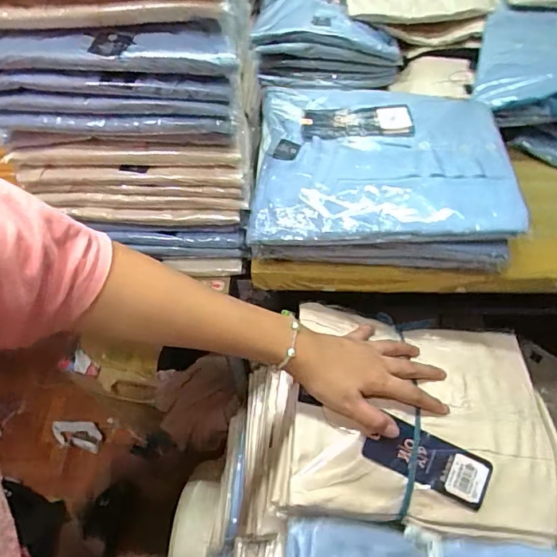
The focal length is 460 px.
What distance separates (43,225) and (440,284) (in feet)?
1.285

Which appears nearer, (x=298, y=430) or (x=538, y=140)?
(x=298, y=430)

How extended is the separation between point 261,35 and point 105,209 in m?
0.370

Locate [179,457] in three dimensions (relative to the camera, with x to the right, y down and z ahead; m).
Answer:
(-0.264, 0.479, 1.244)

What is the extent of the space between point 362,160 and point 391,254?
100 millimetres

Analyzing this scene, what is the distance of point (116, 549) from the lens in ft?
3.774

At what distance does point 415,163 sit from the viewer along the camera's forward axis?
1.523 feet

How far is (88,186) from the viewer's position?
0.438 meters

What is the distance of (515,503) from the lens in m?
0.423

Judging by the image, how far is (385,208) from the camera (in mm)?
448

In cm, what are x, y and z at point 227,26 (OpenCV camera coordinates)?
(-3.8, -19.1, 35.2)

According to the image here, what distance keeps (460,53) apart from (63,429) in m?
1.315

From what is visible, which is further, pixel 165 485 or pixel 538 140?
pixel 165 485

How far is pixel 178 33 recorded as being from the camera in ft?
1.129

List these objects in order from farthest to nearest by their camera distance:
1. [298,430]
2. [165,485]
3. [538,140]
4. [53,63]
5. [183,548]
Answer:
[165,485]
[183,548]
[538,140]
[298,430]
[53,63]

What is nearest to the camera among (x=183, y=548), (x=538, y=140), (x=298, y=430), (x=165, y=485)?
(x=298, y=430)

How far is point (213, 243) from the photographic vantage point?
1.614ft

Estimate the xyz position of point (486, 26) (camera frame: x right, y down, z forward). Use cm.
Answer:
(30.0, -36.4, 67.2)

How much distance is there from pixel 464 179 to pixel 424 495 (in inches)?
11.78

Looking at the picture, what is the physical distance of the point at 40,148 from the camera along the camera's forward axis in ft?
1.356

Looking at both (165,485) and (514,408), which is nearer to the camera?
(514,408)

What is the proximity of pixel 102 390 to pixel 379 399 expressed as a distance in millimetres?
736

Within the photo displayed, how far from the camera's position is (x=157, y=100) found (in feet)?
1.210
